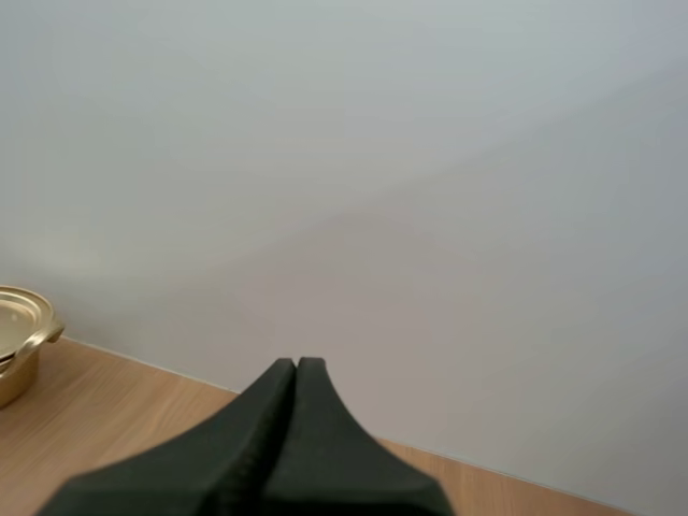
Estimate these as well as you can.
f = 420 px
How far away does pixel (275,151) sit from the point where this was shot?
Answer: 39.4cm
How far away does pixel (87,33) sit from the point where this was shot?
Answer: 39.0cm
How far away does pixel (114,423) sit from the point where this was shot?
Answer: 42.2cm
